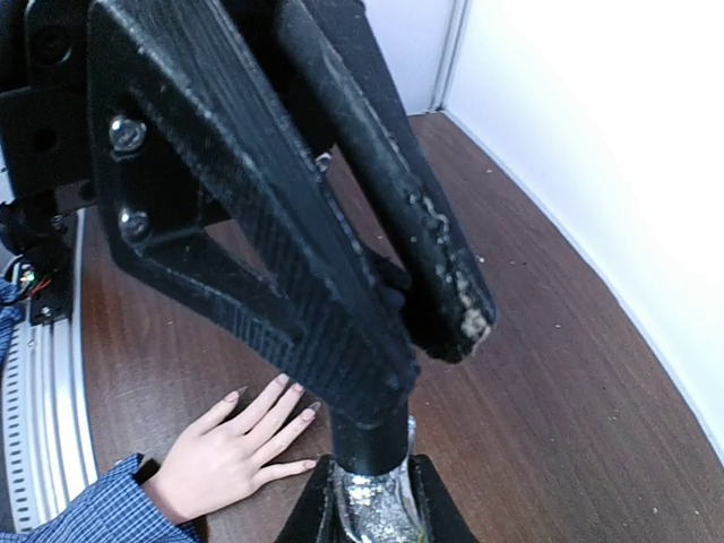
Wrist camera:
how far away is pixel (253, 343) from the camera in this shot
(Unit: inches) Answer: Maybe 2.5 in.
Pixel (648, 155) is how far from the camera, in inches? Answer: 16.5 in, roughly.
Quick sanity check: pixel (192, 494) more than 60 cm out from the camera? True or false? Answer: False
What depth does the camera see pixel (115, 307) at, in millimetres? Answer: Its depth is about 402 mm.
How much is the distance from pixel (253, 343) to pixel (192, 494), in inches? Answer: Roughly 12.0 in in a straight line.
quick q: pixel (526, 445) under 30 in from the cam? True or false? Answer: True
